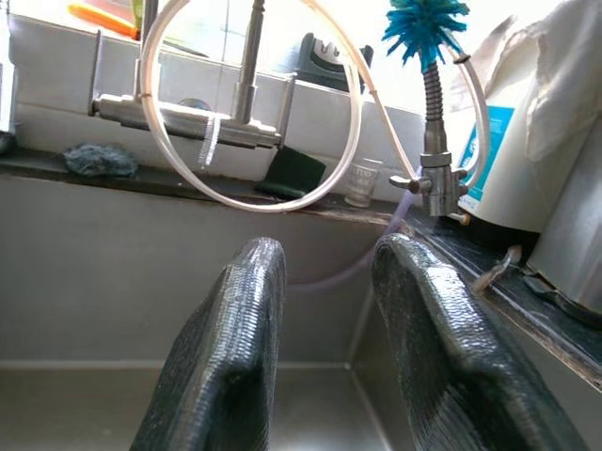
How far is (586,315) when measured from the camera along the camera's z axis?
292mm

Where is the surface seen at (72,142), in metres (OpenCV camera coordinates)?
(-0.244, -0.089, 0.389)

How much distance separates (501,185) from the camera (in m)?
0.40

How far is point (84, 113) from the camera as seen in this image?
381 millimetres

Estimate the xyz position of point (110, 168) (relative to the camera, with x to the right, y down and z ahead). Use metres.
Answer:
(-0.192, -0.058, 0.367)

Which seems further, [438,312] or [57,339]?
[57,339]

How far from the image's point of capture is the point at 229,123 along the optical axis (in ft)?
1.26

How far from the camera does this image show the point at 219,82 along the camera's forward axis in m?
0.41

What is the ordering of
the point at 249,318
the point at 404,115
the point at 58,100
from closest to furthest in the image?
1. the point at 249,318
2. the point at 58,100
3. the point at 404,115

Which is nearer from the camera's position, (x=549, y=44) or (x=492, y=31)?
(x=549, y=44)

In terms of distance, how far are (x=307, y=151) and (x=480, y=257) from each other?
230 mm

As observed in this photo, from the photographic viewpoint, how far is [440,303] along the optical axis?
66 mm

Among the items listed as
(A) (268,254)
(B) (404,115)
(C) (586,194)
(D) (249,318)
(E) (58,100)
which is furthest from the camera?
(B) (404,115)

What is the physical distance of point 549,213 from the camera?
35.0 cm

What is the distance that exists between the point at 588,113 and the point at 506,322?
0.21 meters

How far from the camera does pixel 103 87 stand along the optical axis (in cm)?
37.4

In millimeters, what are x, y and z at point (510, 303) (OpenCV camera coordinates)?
(168, 62, 304)

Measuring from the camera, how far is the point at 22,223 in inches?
14.24

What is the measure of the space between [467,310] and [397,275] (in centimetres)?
2.4

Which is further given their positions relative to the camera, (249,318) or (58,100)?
(58,100)

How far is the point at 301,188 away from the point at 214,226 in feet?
0.37

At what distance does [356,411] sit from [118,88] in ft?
1.50

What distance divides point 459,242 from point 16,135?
480 millimetres
